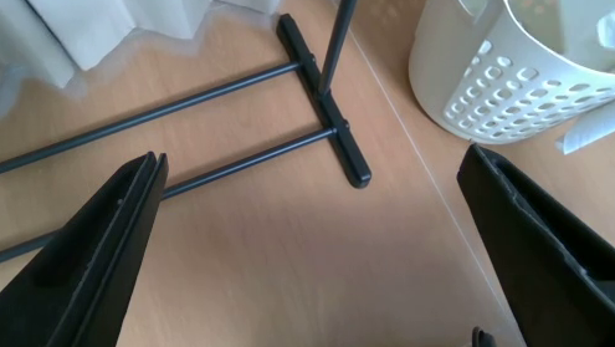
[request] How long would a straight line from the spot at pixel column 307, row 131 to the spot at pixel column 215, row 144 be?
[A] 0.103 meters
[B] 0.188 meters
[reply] [B] 0.188 meters
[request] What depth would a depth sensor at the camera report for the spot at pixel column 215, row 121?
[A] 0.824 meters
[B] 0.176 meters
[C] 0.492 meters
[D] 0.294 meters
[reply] [A] 0.824 meters
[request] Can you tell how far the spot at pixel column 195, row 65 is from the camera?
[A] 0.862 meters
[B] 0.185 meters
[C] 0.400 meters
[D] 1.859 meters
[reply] [A] 0.862 meters
